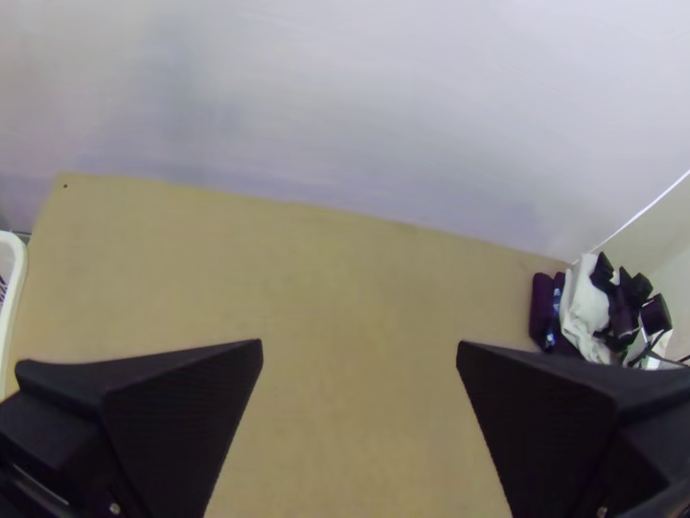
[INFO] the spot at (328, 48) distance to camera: 40cm
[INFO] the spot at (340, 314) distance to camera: 43cm
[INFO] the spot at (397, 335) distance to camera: 45cm
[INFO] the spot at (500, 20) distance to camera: 36cm
